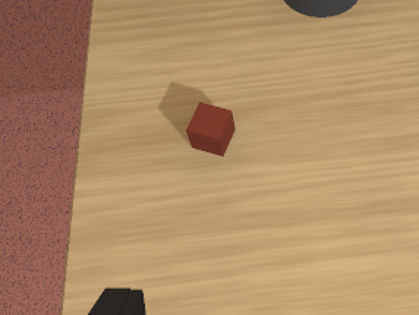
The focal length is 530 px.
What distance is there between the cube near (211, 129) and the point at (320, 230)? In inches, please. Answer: 3.4 in
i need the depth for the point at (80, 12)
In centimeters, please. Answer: 136.7 cm
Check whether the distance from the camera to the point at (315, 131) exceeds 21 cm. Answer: yep
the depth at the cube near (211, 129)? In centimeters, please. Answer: 32.0 cm
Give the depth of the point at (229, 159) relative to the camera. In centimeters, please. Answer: 33.3 cm
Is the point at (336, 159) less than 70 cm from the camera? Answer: yep
